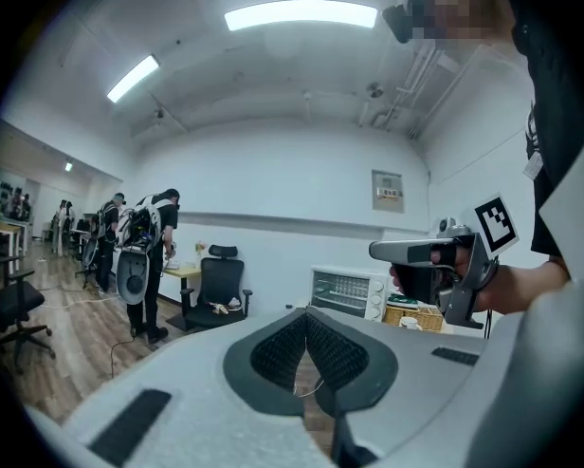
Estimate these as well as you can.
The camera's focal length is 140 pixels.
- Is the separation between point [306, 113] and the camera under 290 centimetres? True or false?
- True
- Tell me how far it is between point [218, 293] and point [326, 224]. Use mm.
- 1494 millimetres
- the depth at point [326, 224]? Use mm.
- 1698 millimetres
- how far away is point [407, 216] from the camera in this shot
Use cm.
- 144.2 centimetres
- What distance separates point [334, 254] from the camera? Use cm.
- 164.5 centimetres
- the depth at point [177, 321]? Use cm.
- 139.9 centimetres
